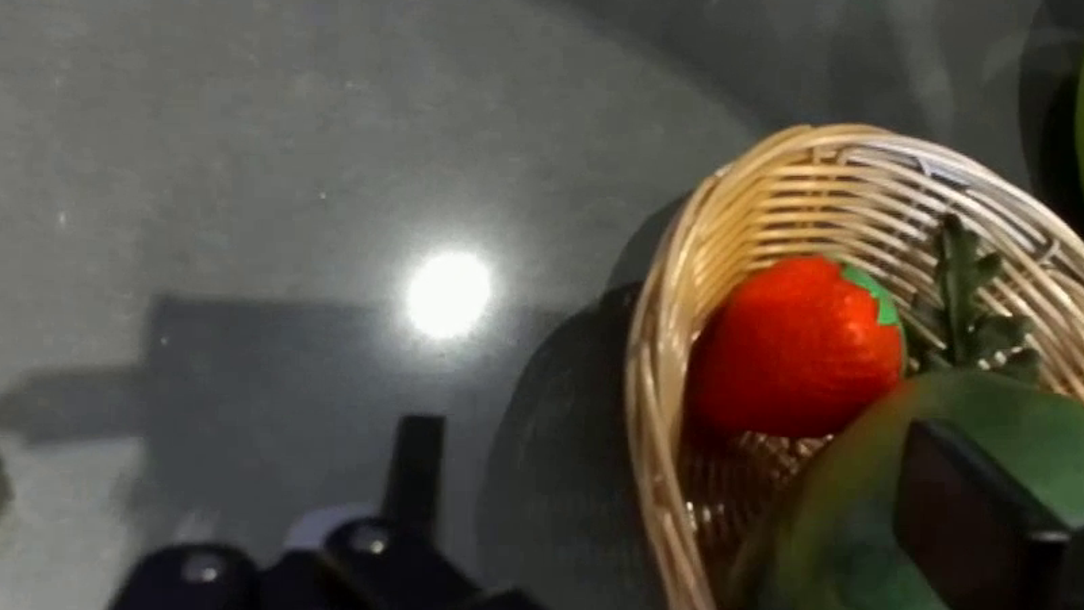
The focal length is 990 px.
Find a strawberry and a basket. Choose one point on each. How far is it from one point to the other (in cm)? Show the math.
Strawberry: at (796, 363), depth ≈ 22.9 cm
Basket: at (843, 190), depth ≈ 25.0 cm
Offset across the image ≈ 4.7 cm
Depth offset = 25.0 − 22.9 = 2.1 cm
Distance = √(offset across the image² + depth offset²) = √(4.7² + 2.1²) = 5.1 cm
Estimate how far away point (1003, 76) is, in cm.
35.0
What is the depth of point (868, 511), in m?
0.183
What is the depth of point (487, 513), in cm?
24.3
